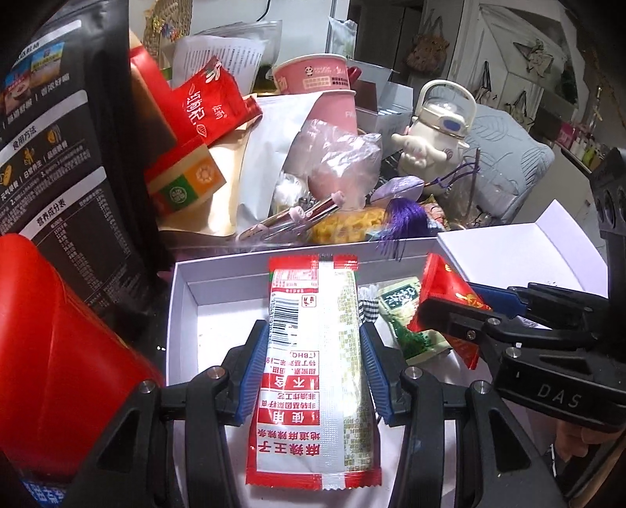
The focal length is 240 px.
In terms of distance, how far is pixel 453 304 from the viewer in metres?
0.109

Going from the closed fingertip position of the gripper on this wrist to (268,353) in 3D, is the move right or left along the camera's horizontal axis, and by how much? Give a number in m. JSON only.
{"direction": "left", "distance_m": 0.021}

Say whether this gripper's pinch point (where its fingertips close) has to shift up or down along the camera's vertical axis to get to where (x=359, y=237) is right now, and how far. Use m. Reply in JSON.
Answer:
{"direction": "up", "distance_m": 0.057}

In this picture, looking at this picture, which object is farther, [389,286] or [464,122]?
[464,122]

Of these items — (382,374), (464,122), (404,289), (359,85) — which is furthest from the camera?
(359,85)

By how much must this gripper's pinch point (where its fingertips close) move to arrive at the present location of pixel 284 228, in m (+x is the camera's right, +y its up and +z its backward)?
(-0.020, 0.061, -0.045)

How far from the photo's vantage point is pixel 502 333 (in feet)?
0.244

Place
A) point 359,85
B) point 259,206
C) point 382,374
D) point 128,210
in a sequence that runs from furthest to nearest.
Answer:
point 359,85 → point 259,206 → point 128,210 → point 382,374

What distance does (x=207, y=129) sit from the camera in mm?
192

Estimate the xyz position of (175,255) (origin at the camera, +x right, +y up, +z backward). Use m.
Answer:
(-0.108, 0.007, -0.169)

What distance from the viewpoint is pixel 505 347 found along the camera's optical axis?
69 mm

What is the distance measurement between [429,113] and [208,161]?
309 mm

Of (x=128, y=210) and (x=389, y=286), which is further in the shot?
(x=389, y=286)

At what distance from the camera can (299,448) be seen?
0.081 metres

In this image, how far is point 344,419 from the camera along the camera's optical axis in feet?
0.295

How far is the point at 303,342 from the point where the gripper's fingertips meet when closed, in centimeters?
1.8

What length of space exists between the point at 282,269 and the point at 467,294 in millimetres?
115

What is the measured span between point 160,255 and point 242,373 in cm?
13.4

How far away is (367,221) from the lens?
0.655 ft

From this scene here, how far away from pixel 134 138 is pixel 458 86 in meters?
0.394

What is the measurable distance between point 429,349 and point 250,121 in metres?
0.267

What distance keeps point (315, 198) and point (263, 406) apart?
0.145m

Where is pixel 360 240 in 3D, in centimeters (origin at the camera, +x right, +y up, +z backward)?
(3.9, 1.9, -18.9)

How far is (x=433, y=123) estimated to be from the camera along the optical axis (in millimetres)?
267

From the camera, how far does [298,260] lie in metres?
0.148

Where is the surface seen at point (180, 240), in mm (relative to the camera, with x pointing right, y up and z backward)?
(-98, 18, -162)

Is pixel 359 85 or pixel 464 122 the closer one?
pixel 464 122
